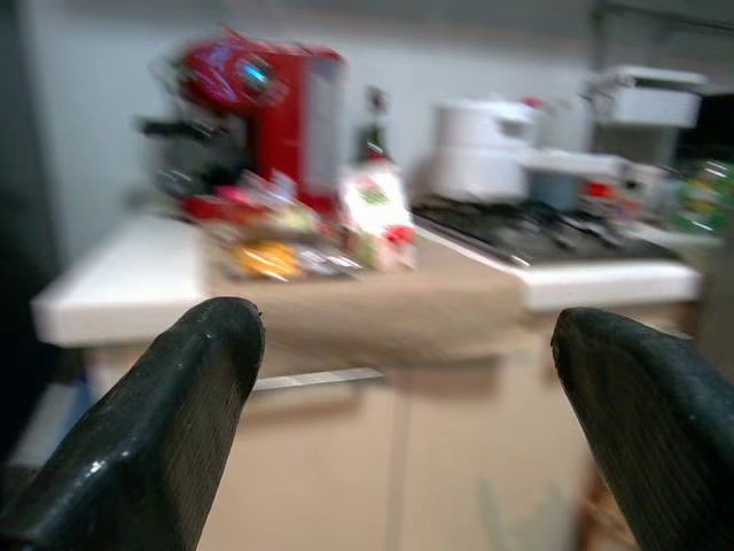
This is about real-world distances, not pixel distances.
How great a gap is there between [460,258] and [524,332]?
12.0cm

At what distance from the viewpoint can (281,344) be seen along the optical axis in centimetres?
43.8

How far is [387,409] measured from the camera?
0.529 metres

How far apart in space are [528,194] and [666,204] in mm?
298

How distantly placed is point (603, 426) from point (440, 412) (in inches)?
19.40

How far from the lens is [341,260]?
18.89 inches

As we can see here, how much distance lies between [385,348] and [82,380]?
27.8cm

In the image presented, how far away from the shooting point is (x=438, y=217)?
82.9cm

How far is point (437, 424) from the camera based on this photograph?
561 mm

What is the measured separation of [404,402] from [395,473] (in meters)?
0.099

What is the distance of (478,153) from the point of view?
83.2 centimetres

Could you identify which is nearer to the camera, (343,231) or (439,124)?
(343,231)

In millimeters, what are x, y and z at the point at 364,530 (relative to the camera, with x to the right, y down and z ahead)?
(-9, 312, 581)

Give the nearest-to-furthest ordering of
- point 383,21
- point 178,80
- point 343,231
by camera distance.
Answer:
1. point 343,231
2. point 178,80
3. point 383,21

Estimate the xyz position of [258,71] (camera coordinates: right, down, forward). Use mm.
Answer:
(-169, -309, 694)

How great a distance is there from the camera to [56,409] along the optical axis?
1.239 feet

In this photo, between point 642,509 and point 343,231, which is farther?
point 343,231

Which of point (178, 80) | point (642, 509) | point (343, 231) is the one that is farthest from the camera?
point (178, 80)

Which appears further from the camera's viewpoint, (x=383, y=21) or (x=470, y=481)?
(x=383, y=21)

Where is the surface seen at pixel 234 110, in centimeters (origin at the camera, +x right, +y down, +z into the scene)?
(-21.4, -26.3, 72.7)

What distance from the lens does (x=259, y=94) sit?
0.711 meters

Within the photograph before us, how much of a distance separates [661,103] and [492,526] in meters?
0.939

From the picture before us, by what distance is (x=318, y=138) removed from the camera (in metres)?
0.766
